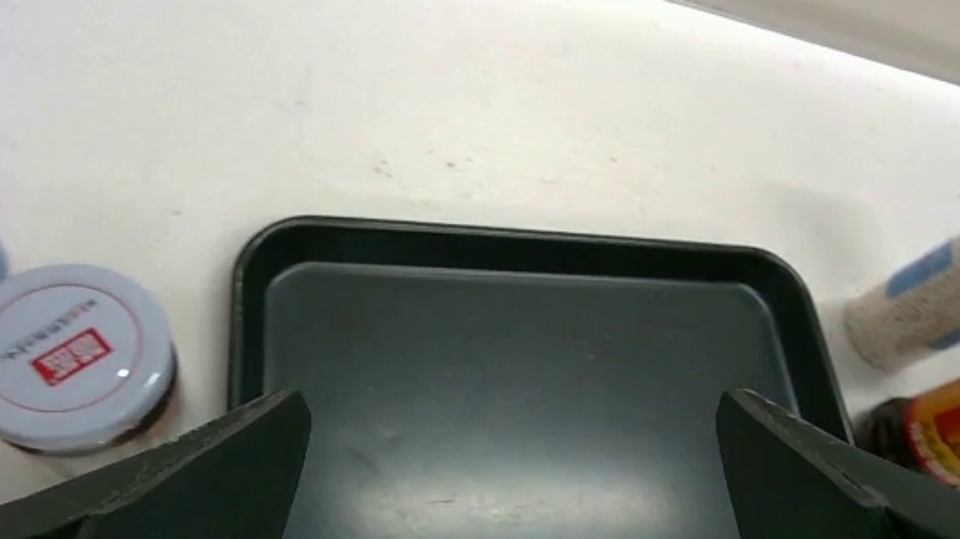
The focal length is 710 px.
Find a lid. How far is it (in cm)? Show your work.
Pixel: (73, 364)
Edges: (71, 264), (71, 451)
Apparent size = 451 - 264 = 187 px
Actual size ≈ 6.2 cm
Distance = focal length * actual size / apparent size = 710 * 6.2 / 187 = 23.5 cm
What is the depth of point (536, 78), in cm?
47.8
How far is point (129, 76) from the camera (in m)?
0.38
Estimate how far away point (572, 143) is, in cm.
46.5
